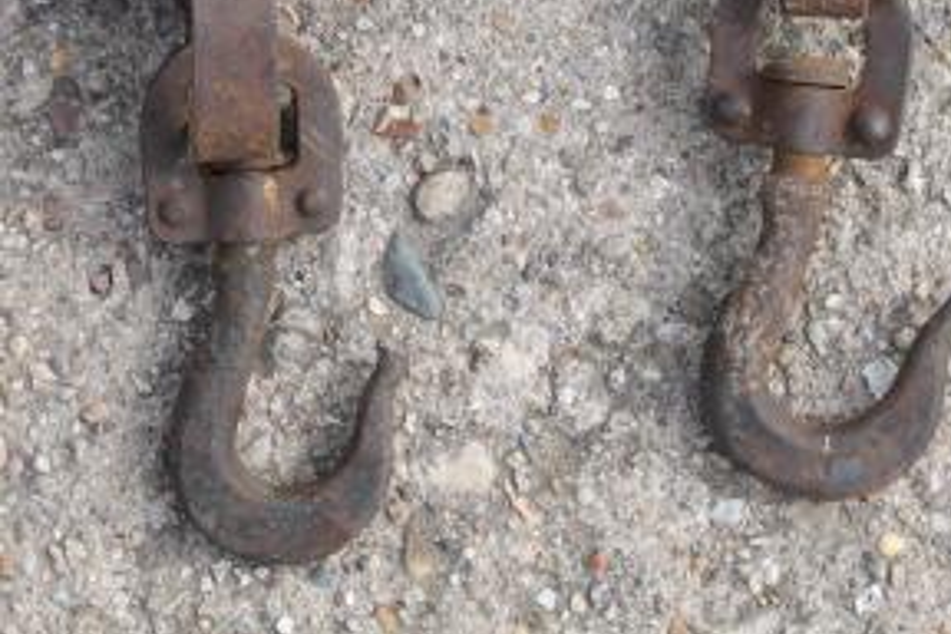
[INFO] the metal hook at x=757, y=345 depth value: 81 centimetres
